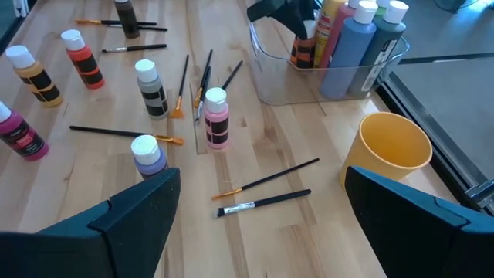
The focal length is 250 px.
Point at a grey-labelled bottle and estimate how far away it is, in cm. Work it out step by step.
Position in the image: (150, 84)
Opposite edges: (141, 93), (162, 85)
Size in pixels = sqrt((162 - 141)^2 + (93 - 85)^2) = 22 px
Physical size ≈ 3.2 cm
Depth = focal length * physical size / size in pixels = 250 * 3.2 / 22 = 36.4 cm
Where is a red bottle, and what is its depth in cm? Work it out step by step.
Position in the image: (79, 52)
Opposite edges: (74, 64), (92, 54)
Size in pixels = sqrt((92 - 74)^2 + (64 - 54)^2) = 21 px
Physical size ≈ 3.3 cm
Depth = focal length * physical size / size in pixels = 250 * 3.3 / 21 = 39.3 cm
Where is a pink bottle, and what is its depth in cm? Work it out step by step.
Position in the image: (217, 114)
Opposite edges: (204, 118), (228, 118)
Size in pixels = 228 - 204 = 24 px
Physical size ≈ 3.2 cm
Depth = focal length * physical size / size in pixels = 250 * 3.2 / 24 = 33.3 cm
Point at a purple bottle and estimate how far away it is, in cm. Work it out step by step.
Position in the image: (150, 158)
Opposite edges: (134, 161), (160, 148)
Size in pixels = sqrt((160 - 134)^2 + (161 - 148)^2) = 29 px
Physical size ≈ 3.0 cm
Depth = focal length * physical size / size in pixels = 250 * 3.0 / 29 = 25.9 cm
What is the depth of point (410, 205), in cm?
7.2
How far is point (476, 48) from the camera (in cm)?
226.2
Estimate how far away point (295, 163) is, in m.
0.38
